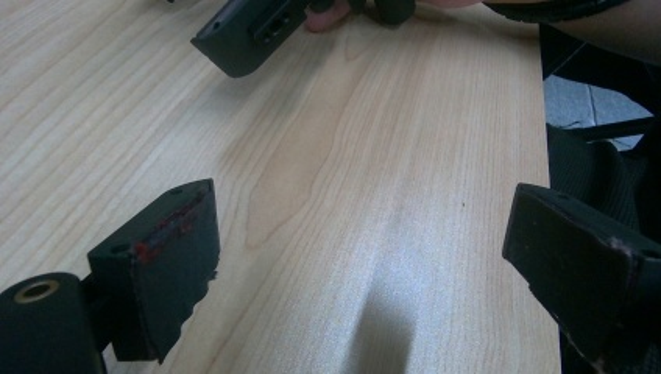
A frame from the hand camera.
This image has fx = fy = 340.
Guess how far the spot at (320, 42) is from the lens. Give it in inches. about 8.0 inches
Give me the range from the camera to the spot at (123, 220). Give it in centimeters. about 12.3 centimeters
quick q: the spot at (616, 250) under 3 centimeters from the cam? no
